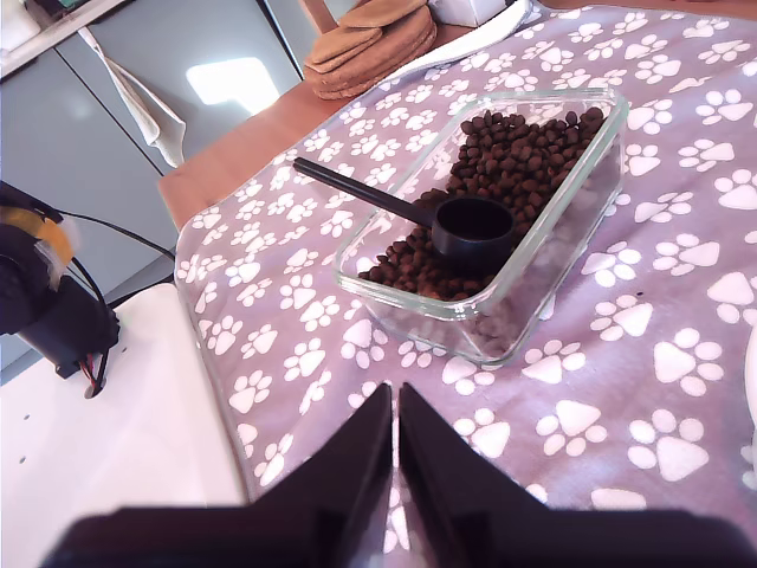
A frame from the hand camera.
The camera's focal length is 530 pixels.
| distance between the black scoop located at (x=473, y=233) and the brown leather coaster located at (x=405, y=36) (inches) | 18 |
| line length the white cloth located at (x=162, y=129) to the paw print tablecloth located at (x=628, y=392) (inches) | 77 |
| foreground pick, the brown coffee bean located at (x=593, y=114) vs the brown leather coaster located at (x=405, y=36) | brown coffee bean |
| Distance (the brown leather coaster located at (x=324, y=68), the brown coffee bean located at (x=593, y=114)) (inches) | 17 |
